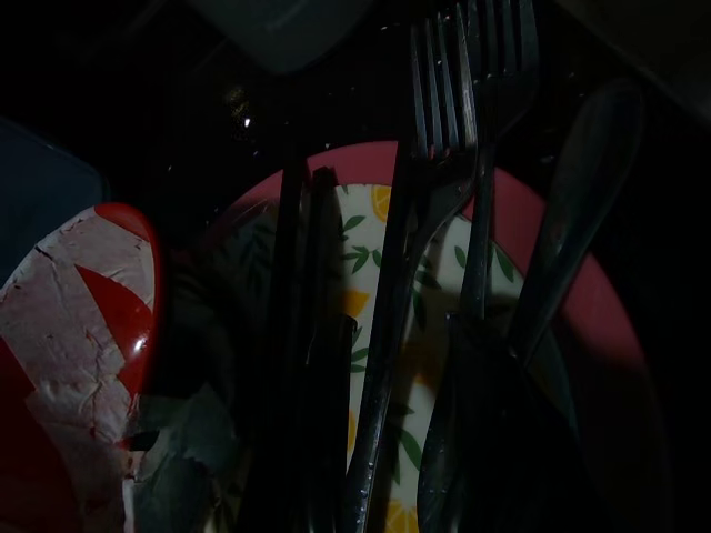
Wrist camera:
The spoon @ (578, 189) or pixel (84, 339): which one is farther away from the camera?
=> Pixel (84, 339).
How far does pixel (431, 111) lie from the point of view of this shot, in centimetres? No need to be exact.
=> 15 centimetres.
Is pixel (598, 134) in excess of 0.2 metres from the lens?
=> No.
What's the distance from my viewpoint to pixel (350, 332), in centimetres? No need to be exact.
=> 11 centimetres.
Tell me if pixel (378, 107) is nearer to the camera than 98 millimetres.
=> No.
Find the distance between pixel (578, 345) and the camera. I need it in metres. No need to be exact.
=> 0.11 metres.
